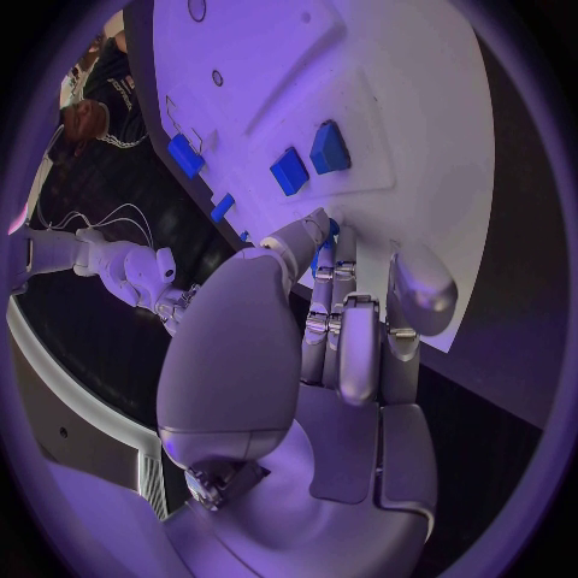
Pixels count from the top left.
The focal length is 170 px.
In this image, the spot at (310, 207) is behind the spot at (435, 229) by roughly 3 inches.
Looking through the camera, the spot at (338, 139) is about 3 inches away.
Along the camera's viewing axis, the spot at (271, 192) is 6 inches out.
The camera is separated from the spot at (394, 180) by 3 inches.
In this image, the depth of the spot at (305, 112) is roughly 3 inches.
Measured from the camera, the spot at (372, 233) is 4 inches away.
